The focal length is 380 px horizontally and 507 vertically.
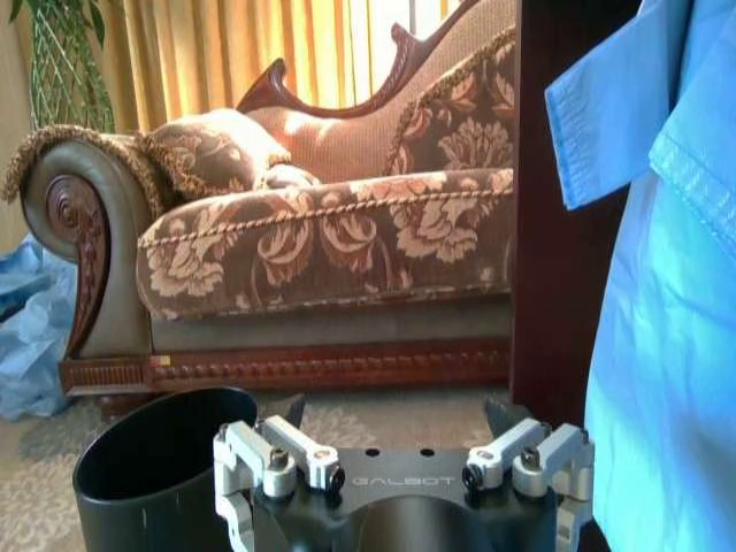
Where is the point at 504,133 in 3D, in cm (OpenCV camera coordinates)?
(49.7, -42.1, 140.5)

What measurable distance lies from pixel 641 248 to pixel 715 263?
0.08 meters

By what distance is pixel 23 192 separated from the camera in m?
0.94

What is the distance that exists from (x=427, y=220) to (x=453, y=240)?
7.0 centimetres

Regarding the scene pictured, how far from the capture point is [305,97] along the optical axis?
2432mm

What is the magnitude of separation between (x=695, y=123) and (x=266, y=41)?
2607 millimetres

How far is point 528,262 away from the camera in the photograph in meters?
0.56

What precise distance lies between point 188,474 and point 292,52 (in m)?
2.24

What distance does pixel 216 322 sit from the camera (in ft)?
3.28

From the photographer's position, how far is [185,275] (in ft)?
2.94

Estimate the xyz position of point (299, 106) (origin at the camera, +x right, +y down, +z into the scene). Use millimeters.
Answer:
(-345, -630, 1778)

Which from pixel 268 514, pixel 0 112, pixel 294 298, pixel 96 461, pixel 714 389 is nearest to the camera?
pixel 268 514

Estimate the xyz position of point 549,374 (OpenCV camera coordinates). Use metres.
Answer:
(0.274, 0.106, 0.579)

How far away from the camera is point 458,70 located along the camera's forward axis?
58.10 inches

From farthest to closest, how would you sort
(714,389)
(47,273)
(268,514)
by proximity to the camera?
1. (47,273)
2. (714,389)
3. (268,514)

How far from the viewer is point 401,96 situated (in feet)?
5.72

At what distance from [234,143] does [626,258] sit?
3.557 feet

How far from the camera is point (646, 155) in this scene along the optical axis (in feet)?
0.66

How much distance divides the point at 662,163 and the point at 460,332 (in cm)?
80.9

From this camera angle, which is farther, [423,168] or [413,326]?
[423,168]

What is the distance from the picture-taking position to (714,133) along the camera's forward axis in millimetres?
164

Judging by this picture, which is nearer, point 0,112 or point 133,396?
point 133,396
